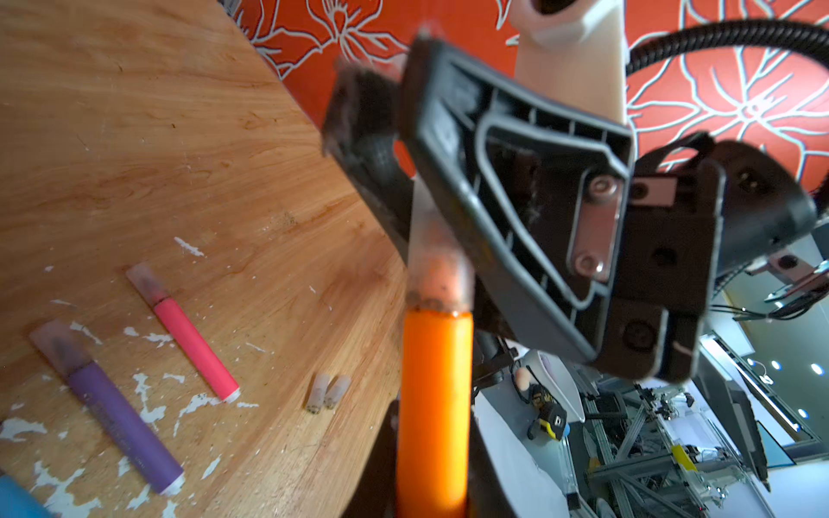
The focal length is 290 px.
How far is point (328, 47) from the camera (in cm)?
62.2
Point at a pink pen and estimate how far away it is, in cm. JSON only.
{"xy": [145, 281], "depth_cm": 24.3}
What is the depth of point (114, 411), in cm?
19.4
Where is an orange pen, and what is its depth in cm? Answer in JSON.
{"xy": [435, 387], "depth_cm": 5.7}
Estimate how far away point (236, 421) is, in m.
0.251
